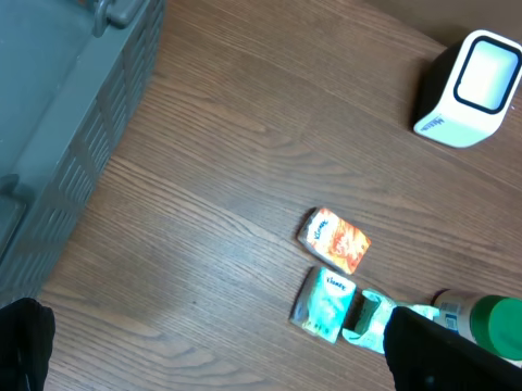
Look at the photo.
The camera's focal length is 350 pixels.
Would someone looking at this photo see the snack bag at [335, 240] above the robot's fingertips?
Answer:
yes
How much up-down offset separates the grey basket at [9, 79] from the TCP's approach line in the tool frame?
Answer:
17 millimetres up
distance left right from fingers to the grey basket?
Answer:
235 millimetres left
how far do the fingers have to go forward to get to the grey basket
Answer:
342 millimetres
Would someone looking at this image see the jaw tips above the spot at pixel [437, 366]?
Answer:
yes
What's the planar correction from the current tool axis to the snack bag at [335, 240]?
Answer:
142 millimetres right, 161 millimetres down
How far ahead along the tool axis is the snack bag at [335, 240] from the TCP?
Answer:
286 millimetres
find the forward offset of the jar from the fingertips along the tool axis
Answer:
210 millimetres
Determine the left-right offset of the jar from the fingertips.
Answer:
300 millimetres right
